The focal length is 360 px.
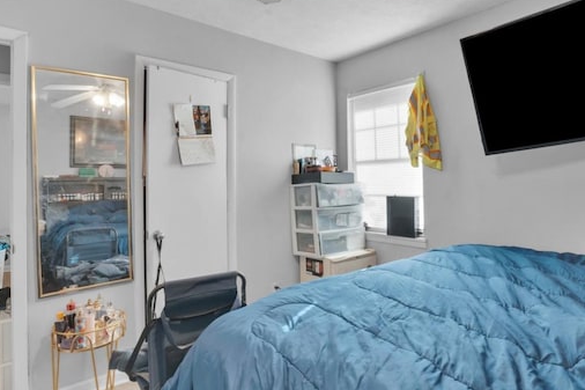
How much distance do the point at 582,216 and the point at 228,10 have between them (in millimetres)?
2806

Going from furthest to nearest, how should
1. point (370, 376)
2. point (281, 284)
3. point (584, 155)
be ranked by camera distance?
point (281, 284)
point (584, 155)
point (370, 376)

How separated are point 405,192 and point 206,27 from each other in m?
2.19

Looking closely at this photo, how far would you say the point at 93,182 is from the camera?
7.99 ft

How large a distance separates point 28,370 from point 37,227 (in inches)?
33.5

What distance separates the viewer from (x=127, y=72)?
261 centimetres

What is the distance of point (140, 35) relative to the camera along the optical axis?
268 centimetres

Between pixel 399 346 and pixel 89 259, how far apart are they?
84.8 inches

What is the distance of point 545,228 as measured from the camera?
235cm

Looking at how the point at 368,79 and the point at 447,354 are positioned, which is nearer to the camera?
the point at 447,354

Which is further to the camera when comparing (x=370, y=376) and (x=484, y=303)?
(x=484, y=303)

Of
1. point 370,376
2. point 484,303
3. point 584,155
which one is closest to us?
point 370,376

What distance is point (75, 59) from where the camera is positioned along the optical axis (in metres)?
2.44

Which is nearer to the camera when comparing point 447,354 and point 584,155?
point 447,354

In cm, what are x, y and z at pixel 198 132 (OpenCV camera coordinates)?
(-71, -47, 285)

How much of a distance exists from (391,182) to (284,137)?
1.10 m

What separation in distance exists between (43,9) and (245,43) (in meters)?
1.39

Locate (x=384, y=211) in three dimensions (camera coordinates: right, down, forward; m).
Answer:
(0.91, 0.16, 3.49)

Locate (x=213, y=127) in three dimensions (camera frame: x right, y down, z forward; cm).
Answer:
(-62, -53, 294)

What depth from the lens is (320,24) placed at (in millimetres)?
2943

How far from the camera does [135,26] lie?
2.66m

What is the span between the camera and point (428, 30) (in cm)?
300

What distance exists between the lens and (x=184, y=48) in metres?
2.86
